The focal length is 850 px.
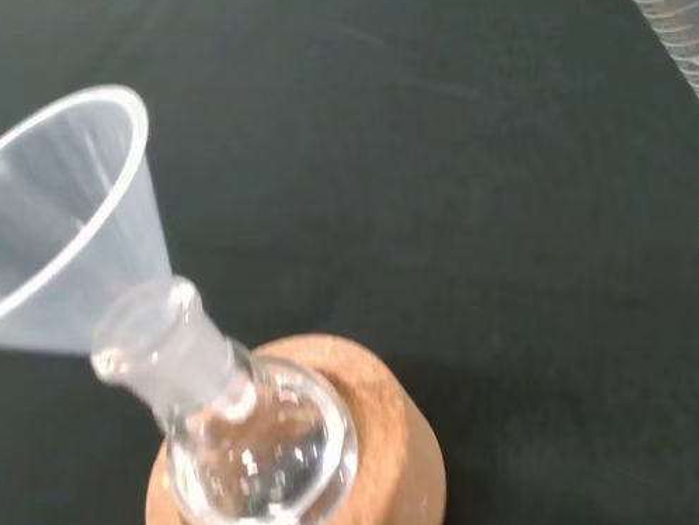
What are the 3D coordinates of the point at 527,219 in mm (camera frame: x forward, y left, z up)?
(294, -61, 15)

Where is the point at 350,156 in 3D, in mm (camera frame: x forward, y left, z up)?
(358, 0, 44)

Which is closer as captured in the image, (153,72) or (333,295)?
(333,295)

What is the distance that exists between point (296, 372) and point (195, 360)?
0.039 m

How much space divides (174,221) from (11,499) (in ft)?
0.425

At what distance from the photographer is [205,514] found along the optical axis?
0.220 meters

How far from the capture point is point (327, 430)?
22.2cm

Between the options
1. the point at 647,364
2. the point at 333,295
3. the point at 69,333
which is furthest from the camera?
the point at 333,295

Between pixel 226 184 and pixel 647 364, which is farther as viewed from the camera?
pixel 226 184

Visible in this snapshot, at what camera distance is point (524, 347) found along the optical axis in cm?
26.1

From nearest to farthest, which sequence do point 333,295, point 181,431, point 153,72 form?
point 181,431 < point 333,295 < point 153,72

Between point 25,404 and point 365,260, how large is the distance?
0.476 ft

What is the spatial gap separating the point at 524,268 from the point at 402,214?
0.196 feet

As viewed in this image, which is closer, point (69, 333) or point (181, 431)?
point (69, 333)

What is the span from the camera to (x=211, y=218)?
1.213ft

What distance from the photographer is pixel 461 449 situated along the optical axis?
0.247m

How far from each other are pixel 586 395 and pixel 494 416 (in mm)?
27

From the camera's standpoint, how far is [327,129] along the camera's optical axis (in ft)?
1.237

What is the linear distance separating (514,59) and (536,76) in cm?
1.7

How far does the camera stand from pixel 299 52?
42.8 cm

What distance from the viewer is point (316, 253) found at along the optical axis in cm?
32.8

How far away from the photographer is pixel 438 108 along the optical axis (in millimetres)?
354

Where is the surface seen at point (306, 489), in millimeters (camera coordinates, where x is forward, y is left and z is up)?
(215, 11, -57)
